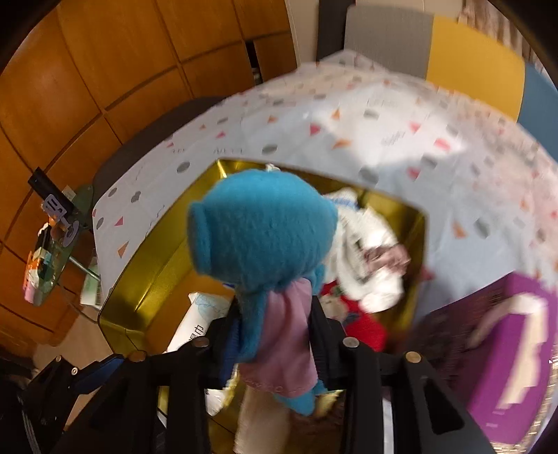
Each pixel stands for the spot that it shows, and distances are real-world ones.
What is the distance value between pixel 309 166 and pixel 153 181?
1.056 feet

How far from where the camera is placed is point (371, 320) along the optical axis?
157 millimetres

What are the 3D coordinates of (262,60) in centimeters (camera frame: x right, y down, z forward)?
(-6.7, -102.8, 87.4)

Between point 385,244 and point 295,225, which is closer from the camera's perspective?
point 295,225

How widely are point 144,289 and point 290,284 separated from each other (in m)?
0.233

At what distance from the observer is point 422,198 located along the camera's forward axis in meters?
0.245

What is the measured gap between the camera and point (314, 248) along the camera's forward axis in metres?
0.086

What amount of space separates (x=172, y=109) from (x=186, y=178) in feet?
1.894

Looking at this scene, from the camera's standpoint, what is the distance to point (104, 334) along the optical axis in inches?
6.55

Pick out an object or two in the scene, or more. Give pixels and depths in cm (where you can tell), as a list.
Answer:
- red sock (362, 328): 15.3 cm
- blue plush doll (261, 231): 7.9 cm
- purple box (512, 349)

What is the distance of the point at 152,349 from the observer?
0.696ft

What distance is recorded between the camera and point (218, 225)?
0.077m

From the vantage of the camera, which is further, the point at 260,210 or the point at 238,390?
the point at 238,390

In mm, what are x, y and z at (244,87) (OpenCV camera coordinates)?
(-165, -860, 941)

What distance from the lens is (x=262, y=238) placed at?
0.079 meters

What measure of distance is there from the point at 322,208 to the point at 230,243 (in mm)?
40

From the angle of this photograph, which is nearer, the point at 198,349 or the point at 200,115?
the point at 198,349

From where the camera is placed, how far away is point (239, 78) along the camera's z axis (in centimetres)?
88.5
